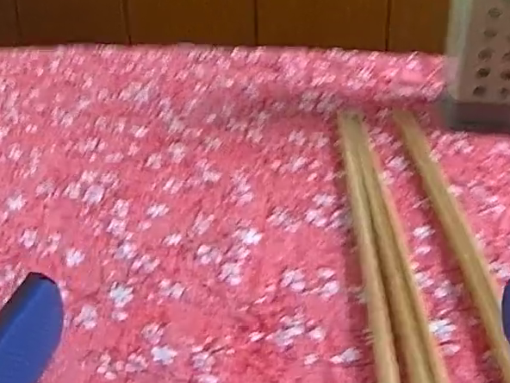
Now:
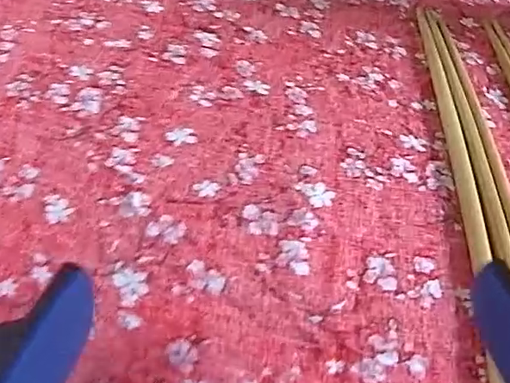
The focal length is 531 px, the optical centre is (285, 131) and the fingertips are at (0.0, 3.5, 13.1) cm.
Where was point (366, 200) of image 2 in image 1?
[285, 238]
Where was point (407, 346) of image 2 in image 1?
[309, 322]
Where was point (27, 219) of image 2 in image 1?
[54, 266]
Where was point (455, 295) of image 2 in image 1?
[348, 290]
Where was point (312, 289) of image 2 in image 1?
[242, 291]
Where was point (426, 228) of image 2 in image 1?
[329, 251]
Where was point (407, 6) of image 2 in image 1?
[331, 110]
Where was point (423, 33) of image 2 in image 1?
[341, 127]
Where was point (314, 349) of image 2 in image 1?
[242, 326]
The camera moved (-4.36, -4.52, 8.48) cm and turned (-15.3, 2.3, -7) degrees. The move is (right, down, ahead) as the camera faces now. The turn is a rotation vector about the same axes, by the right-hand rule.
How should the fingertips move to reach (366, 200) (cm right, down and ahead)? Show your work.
In image 1: (285, 238)
Lens distortion: small
Without the rotation = (285, 238) rotated by (15.3, -2.3, 7) degrees = (260, 93)
Parallax in y = 93 - 200 = -107 px
Pixels from centre = 93 - 131 = -38 px
Depth = (focal length × move down - pixels from centre × move ahead) / parallax = (531 × (-4.52) - (-38) × 8.48) / (-107) = (-2400.12 - (-322.24)) / (-107) = -2077.88 / (-107) = 19.4 cm
Right of the camera = (x - centre x) × depth / focal length = (366 - 285) × 19.4 / 531 = 3.0 cm
Down from the camera = (y - centre y) × depth / focal length = (200 - 131) × 19.4 / 531 = 2.5 cm
From the fingertips = (right, down, depth) - fingertips = (3.0, 2.5, 19.4) - (0.0, 3.5, 13.1) = (3.0, -1.0, 6.3) cm
Would closing now pinch that exact spot? no
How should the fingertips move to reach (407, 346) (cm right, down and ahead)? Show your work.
In image 1: (309, 322)
Lens distortion: noticeable, but triangulation still works here
Without the rotation = (309, 322) rotated by (15.3, -2.3, 7) degrees = (273, 173)
Parallax in y = 173 - 346 = -173 px
Pixels from centre = 173 - 131 = 42 px
Depth = (focal length × move down - pixels from centre × move ahead) / parallax = (531 × (-4.52) - 42 × 8.48) / (-173) = (-2400.12 - 356.16) / (-173) = -2756.28 / (-173) = 15.9 cm
Right of the camera ≈ 4.0 cm
Down from the camera ≈ 7.0 cm
From the fingertips = (right, down, depth) - fingertips = (4.0, 7.0, 15.9) - (0.0, 3.5, 13.1) = (4.0, 3.5, 2.8) cm
Would closing now pinch that exact spot? no
